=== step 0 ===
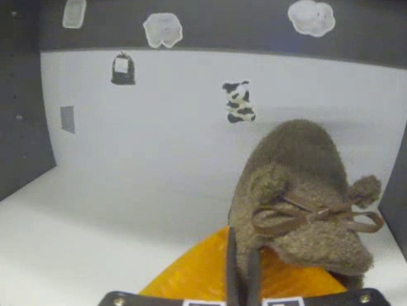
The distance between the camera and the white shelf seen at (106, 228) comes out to 28 cm.
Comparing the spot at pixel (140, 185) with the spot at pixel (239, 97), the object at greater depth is the spot at pixel (140, 185).
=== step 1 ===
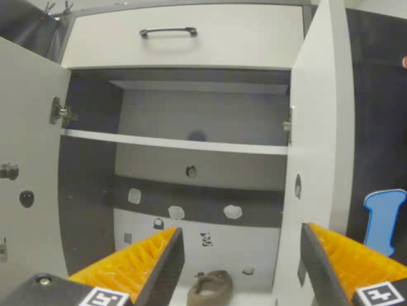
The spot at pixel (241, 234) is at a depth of 70 cm.
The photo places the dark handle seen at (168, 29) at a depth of 44 cm.
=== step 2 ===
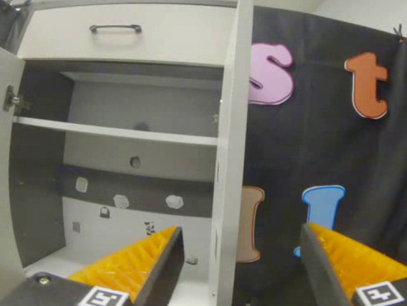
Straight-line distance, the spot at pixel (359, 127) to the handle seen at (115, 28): 78 cm.
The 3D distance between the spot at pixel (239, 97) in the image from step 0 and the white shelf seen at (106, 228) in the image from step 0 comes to 22 cm.
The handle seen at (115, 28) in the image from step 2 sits 47 cm from the camera.
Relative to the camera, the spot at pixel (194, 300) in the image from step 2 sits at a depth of 61 cm.
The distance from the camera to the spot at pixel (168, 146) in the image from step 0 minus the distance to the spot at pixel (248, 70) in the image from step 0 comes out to 6 cm.
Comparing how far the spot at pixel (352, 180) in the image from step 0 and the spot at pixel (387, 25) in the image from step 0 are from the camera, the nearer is the spot at pixel (387, 25) in the image from step 0.
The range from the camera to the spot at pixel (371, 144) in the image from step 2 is 76 cm.
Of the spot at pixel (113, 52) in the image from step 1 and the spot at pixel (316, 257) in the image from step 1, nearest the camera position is the spot at pixel (316, 257) in the image from step 1.
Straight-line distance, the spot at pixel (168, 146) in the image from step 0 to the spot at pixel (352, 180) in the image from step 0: 23 cm.
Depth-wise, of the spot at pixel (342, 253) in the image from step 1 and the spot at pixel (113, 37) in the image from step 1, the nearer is the spot at pixel (342, 253) in the image from step 1.
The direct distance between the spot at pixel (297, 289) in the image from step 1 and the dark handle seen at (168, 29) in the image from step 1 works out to 50 cm.
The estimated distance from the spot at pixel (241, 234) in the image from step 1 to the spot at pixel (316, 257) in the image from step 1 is 61 cm.
